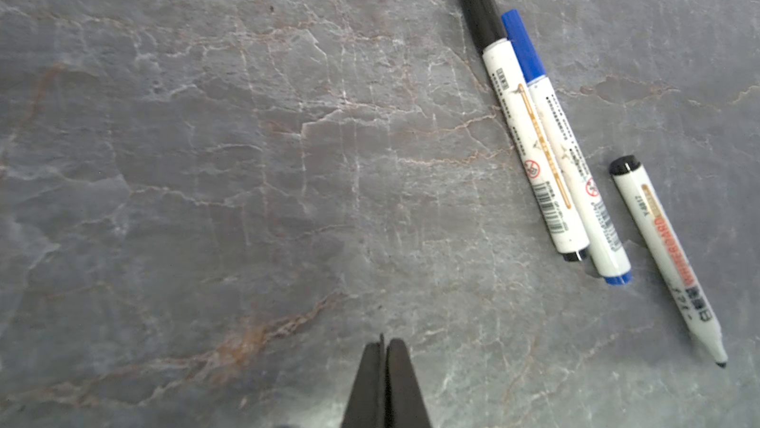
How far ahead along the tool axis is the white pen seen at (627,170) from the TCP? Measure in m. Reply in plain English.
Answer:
The approach-axis offset between the TCP and the white pen seen at (627,170) is 0.099 metres.
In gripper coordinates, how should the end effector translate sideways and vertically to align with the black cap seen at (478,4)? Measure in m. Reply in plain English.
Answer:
The alignment correction needed for the black cap seen at (478,4) in the tool frame is 0.051 metres to the right and 0.089 metres up.
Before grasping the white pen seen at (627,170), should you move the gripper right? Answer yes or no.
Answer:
yes
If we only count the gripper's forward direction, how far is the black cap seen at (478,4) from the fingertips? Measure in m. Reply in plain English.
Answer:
The remaining forward travel before the fingers are even with the black cap seen at (478,4) is 0.112 metres.
